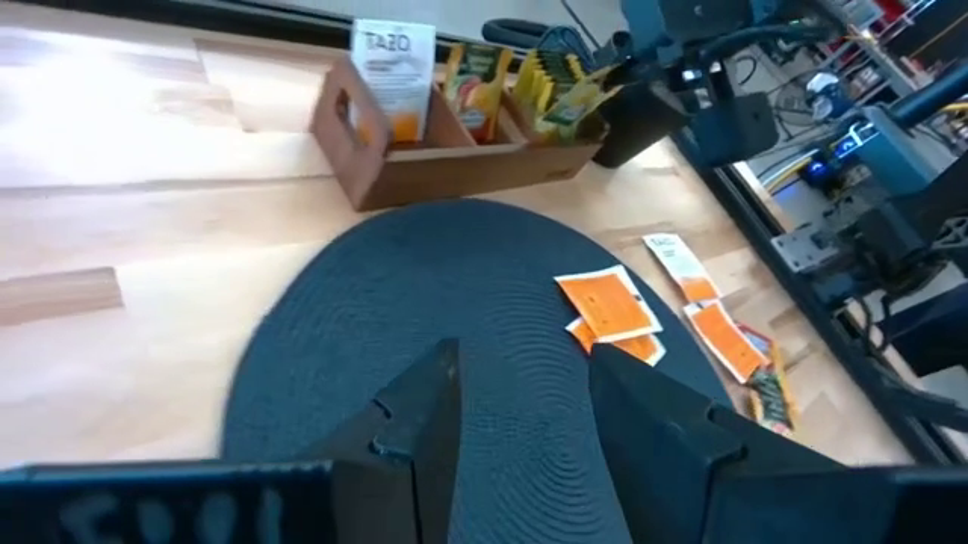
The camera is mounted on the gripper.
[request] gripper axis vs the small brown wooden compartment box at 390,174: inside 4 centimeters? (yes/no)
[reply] no
